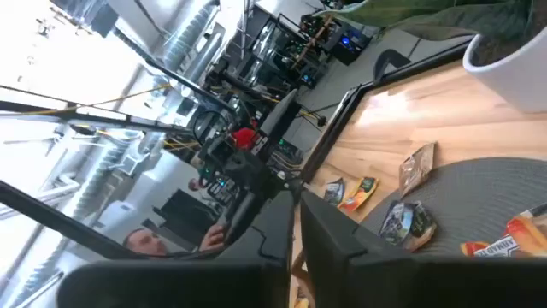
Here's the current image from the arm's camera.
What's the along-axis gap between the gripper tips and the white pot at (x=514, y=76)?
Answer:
163 millimetres.
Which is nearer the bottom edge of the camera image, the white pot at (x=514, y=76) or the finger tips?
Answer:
The finger tips.
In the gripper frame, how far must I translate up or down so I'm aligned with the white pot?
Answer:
Up: 36 millimetres.
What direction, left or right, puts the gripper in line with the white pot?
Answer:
Right.
